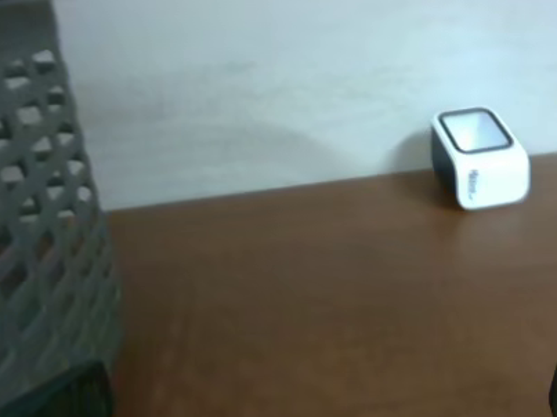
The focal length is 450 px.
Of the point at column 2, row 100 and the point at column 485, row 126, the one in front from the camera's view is the point at column 2, row 100.
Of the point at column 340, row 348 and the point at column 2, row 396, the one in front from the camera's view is the point at column 2, row 396.
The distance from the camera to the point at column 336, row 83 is 23.3 inches.
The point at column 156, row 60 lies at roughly 23.1 inches from the camera.
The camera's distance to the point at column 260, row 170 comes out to 25.6 inches.
